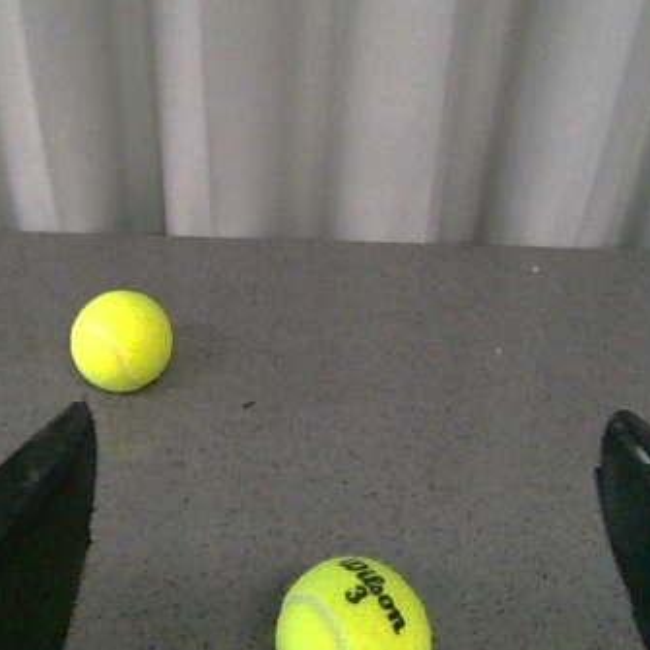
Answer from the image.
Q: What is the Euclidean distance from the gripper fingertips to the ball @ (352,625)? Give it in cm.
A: Distance is 26.0 centimetres.
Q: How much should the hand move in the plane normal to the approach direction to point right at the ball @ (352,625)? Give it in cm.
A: Shift 2.5 centimetres to the right and 22.6 centimetres down.
